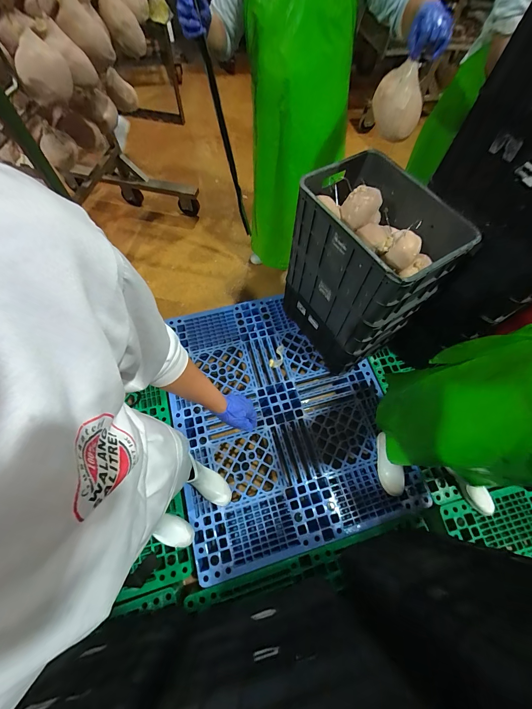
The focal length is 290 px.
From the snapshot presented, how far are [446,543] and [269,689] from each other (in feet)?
2.105

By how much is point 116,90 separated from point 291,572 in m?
2.128

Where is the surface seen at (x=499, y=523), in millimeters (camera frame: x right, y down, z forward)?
(957, 691, 1203)

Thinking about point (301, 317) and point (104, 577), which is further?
point (301, 317)

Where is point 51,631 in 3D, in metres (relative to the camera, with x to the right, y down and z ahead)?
(-0.136, 0.175, 0.186)

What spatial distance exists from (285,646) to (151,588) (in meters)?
0.610

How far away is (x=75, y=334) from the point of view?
0.178 meters

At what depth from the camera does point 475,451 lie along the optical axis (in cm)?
74.2

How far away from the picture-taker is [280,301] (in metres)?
1.578

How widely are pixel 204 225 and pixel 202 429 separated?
1.401m

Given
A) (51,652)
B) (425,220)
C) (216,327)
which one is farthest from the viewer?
(216,327)

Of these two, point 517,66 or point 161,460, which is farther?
point 517,66

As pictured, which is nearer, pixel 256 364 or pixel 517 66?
pixel 517 66

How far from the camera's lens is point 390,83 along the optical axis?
813mm

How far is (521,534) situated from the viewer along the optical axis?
1.191 meters

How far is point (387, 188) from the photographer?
102.6 centimetres

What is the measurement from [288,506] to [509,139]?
139.1 centimetres

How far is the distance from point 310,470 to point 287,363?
0.508 meters

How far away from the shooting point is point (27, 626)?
0.165 metres

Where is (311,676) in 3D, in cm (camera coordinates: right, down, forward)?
(9.0, 63.7, 58.2)

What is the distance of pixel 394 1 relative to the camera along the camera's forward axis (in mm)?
979

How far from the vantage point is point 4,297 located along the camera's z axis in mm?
142

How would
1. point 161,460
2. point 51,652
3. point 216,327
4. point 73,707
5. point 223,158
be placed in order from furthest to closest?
point 223,158, point 216,327, point 73,707, point 161,460, point 51,652
